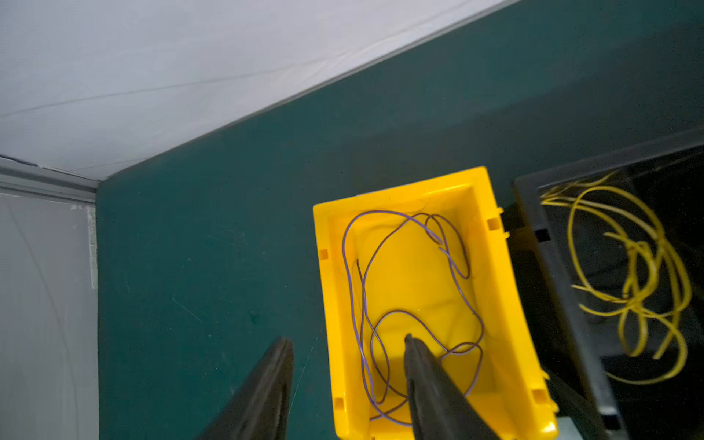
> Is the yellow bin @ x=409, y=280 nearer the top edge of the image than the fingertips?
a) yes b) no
a
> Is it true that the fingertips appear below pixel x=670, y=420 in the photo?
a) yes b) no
b
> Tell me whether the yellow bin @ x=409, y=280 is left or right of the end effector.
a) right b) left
a
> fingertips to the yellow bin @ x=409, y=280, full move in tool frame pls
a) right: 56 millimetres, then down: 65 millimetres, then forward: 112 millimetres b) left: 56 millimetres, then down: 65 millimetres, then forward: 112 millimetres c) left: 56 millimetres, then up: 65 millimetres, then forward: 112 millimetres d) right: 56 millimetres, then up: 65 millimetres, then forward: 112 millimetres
a
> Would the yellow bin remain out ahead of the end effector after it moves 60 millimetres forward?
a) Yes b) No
a
